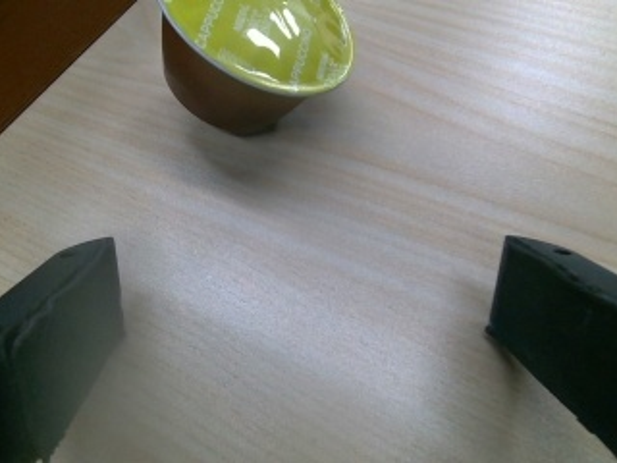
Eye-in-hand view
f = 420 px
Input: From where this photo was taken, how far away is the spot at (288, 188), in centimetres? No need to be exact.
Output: 12
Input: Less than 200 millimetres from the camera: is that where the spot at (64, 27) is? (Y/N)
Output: Y.
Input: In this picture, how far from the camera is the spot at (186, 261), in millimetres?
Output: 104
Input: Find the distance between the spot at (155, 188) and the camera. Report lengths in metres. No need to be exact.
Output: 0.11
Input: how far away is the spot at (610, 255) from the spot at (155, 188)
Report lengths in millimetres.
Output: 122
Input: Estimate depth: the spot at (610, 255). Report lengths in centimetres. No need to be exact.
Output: 12
